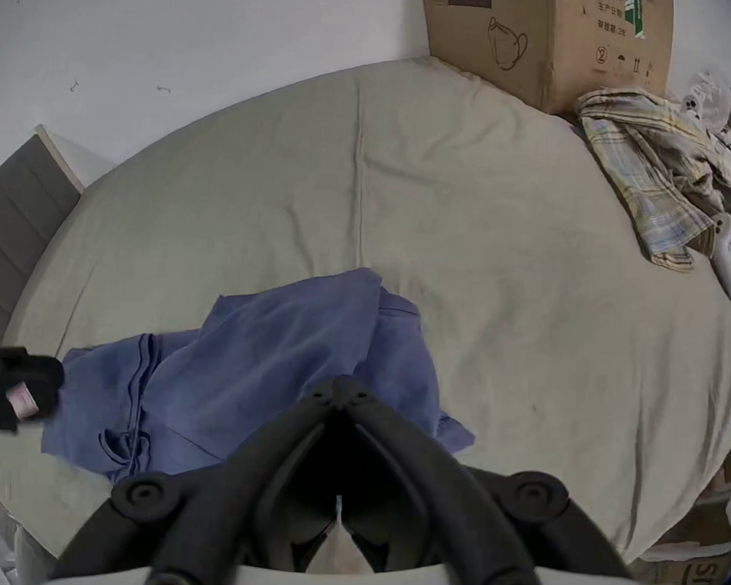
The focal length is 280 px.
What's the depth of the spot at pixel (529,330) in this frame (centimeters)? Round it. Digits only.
20
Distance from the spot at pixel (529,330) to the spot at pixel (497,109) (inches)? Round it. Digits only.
17
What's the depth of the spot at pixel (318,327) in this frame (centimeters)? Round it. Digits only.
21
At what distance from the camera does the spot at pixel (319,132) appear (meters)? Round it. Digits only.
0.44
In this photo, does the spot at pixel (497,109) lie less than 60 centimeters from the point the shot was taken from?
Yes
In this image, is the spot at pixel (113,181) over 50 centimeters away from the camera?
Yes
